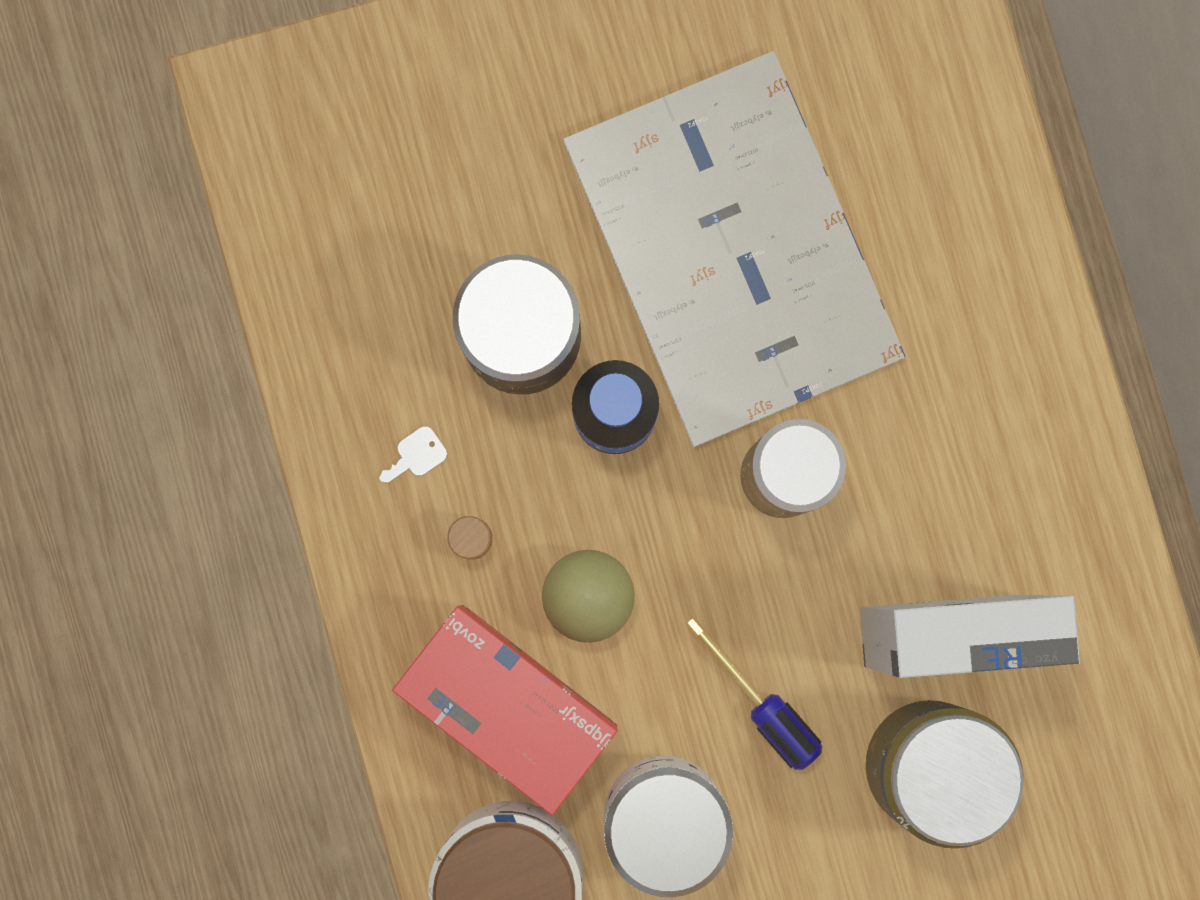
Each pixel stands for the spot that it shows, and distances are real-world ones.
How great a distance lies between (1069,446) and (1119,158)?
0.662m

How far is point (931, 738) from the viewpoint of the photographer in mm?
1395

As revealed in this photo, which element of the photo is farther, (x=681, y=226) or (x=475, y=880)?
(x=681, y=226)

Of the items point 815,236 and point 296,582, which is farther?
point 296,582

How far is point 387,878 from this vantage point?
218.9cm

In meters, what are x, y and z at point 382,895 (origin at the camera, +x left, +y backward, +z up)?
(0.194, -2.188, -0.397)

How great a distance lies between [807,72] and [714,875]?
1.651ft

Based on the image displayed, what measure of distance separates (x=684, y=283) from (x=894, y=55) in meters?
0.197

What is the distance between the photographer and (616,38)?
1.544 metres

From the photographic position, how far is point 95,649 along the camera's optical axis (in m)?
2.200

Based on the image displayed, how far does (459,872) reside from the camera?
1.401 metres

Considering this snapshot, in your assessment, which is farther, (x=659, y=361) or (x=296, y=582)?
(x=296, y=582)

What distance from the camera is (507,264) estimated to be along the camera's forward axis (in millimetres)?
1425

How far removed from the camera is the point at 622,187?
5.004 ft

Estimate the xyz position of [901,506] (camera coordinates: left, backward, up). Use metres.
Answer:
(-0.187, -1.528, -0.035)

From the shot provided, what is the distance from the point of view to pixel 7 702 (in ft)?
7.210

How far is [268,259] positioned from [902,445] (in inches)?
16.23
